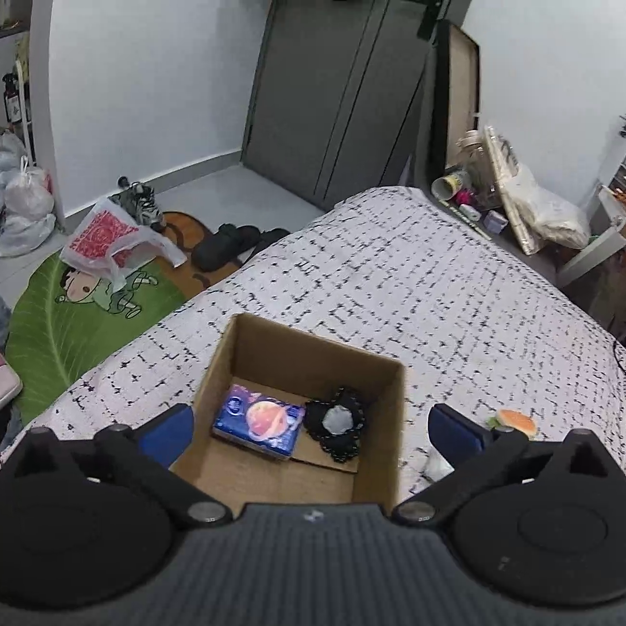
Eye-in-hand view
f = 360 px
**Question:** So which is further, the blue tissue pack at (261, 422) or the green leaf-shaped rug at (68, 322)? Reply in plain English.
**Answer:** The green leaf-shaped rug, I'd say.

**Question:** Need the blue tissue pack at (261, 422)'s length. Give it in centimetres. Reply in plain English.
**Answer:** That's around 7.2 cm.

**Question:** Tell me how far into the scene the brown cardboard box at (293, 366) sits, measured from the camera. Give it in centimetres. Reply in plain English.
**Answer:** I'd estimate 32.8 cm.

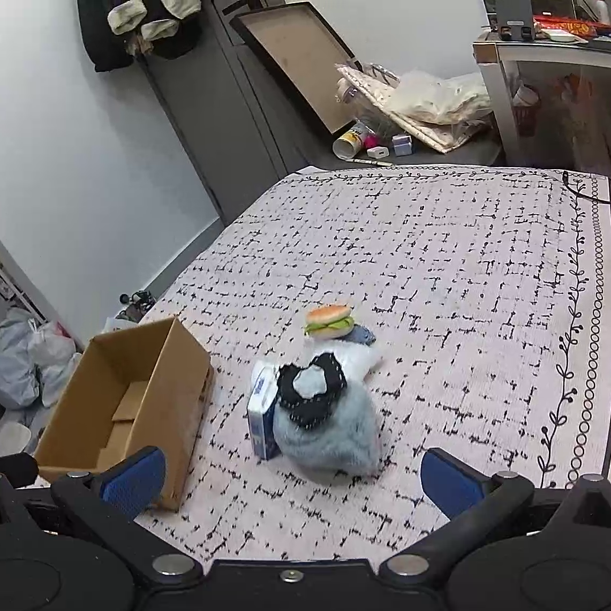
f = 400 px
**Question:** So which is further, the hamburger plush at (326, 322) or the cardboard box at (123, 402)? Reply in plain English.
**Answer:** The cardboard box, I'd say.

